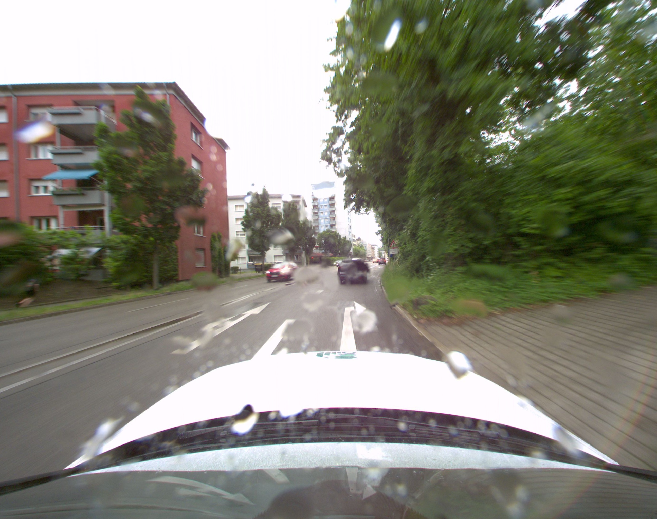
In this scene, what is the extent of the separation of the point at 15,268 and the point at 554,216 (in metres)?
20.2

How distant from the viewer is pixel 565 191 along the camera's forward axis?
5.37 metres

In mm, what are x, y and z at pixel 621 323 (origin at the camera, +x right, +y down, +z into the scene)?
(4355, 978, 3719)

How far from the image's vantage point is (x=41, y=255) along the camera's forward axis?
12002 millimetres

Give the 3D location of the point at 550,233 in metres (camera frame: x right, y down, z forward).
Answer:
(5.42, -0.62, 6.13)

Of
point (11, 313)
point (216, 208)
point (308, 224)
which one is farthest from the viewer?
point (308, 224)

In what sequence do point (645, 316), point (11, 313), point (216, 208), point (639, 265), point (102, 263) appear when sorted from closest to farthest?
point (645, 316) → point (639, 265) → point (11, 313) → point (102, 263) → point (216, 208)

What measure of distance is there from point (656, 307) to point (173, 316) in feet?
34.6

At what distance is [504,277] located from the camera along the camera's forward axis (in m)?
5.84

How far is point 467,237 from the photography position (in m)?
6.94

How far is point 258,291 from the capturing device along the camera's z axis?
40.7 feet

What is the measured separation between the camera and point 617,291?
5.01m

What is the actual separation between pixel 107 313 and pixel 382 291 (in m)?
10.5

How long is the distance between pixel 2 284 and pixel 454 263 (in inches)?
718

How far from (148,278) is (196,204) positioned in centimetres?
584

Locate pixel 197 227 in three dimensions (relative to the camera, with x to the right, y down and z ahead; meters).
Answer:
(-12.72, -2.80, 23.07)

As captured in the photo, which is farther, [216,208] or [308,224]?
[308,224]

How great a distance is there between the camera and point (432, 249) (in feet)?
25.4

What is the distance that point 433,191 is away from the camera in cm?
748

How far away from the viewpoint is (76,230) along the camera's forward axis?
1682cm

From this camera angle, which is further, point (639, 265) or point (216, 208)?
point (216, 208)

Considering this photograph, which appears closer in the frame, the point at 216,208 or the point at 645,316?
the point at 645,316

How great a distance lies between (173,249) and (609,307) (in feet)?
71.4
